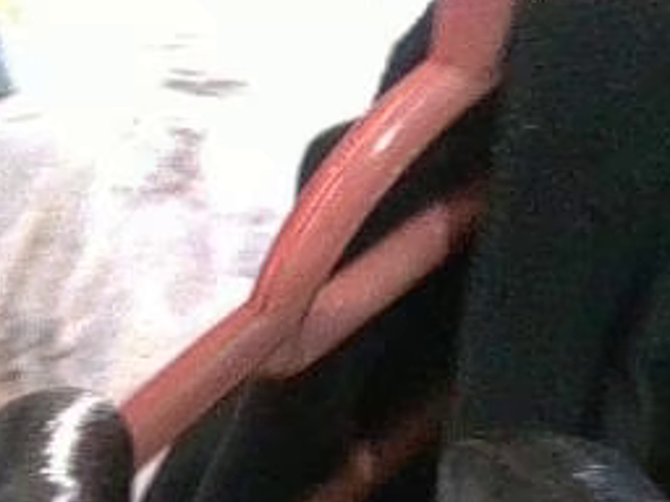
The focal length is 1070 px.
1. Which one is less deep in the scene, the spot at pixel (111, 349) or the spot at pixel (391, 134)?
The spot at pixel (391, 134)
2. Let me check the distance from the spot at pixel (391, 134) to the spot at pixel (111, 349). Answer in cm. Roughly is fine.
120 cm
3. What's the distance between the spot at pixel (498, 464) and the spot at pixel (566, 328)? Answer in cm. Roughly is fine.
5 cm
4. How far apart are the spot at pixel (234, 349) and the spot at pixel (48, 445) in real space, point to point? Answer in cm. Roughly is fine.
5 cm
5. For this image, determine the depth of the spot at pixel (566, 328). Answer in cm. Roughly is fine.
14 cm
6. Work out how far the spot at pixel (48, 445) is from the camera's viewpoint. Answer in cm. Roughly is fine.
8 cm
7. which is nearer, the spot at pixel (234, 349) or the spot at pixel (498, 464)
The spot at pixel (498, 464)
